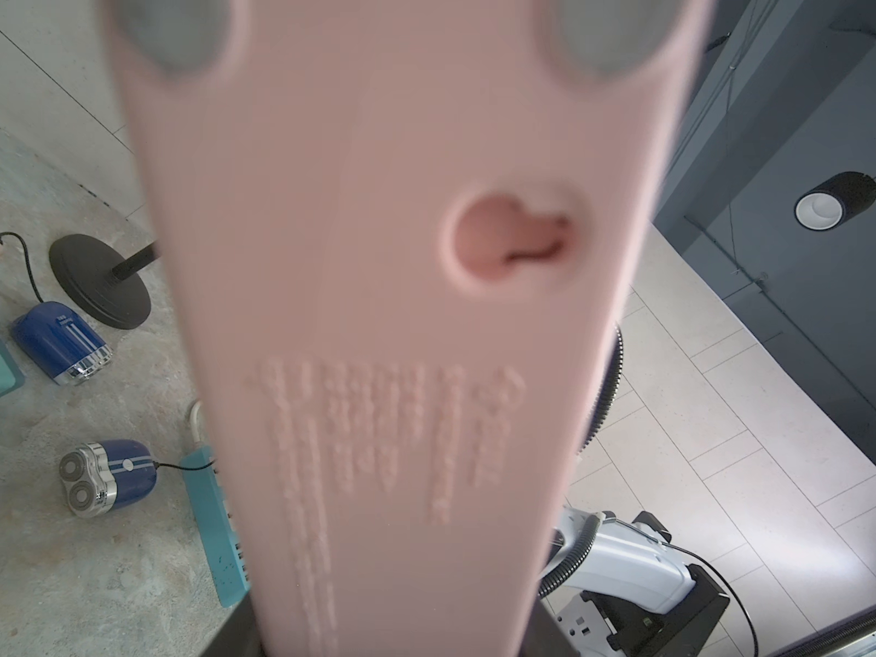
To line up with the teal power strip, the gripper must shift left.
To be in line with the blue electric shaver, the fingertips should slide 23 centimetres to the left.
Measured along the approach axis, the fingertips are short of the blue electric shaver by 16 centimetres.
